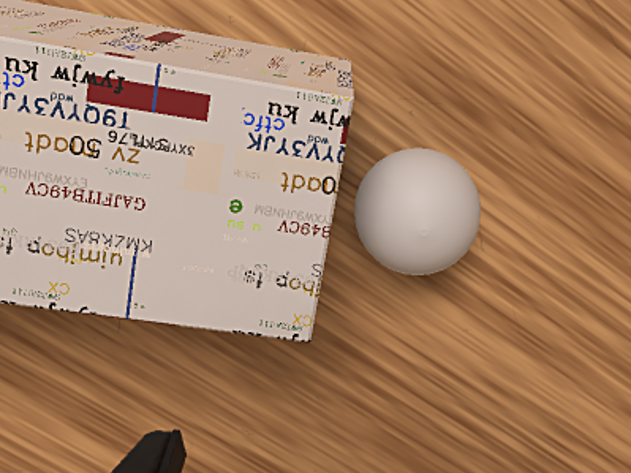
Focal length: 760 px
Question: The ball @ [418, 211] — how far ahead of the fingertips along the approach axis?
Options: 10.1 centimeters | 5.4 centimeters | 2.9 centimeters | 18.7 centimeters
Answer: 10.1 centimeters

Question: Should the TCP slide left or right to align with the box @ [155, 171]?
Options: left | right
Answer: left

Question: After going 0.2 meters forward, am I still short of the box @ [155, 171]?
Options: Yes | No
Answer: No

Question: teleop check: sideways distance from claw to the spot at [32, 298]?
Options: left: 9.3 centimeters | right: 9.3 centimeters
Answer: left: 9.3 centimeters

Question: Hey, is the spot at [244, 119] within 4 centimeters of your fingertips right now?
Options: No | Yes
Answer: No

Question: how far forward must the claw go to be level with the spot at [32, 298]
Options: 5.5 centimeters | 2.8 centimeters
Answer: 5.5 centimeters

